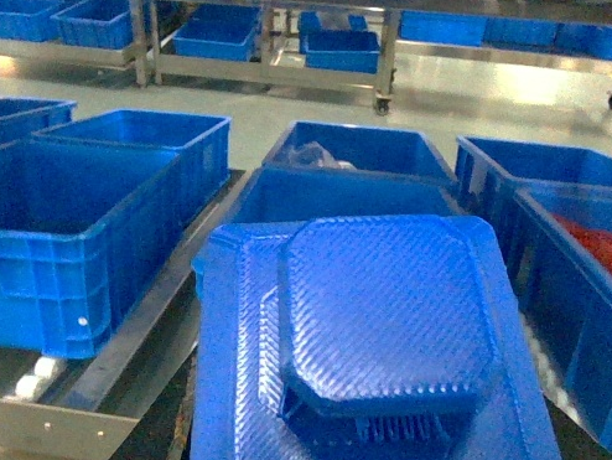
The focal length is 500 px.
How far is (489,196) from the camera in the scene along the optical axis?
0.978 m

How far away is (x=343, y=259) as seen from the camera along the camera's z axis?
0.219ft

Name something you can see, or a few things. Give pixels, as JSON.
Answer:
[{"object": "empty blue bin", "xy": [345, 195]}]

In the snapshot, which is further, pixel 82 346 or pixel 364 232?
pixel 82 346

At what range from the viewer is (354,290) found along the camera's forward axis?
2.53 inches

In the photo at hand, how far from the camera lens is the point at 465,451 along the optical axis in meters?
0.060

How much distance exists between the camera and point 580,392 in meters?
0.579

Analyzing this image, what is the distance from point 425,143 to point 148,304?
30.21 inches

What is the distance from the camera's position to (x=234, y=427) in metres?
0.060

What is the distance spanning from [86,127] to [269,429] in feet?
4.035

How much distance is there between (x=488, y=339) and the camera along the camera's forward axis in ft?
0.204

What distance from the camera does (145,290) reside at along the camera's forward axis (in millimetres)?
756

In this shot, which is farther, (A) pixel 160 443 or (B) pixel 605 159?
(B) pixel 605 159

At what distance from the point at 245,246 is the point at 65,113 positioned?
1.432m

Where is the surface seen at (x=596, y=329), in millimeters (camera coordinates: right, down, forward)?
(320, 109, 547)

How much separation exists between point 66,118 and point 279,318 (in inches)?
56.65

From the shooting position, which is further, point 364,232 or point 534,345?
point 534,345

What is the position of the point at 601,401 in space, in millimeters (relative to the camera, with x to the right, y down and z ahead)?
(316, 184, 530)
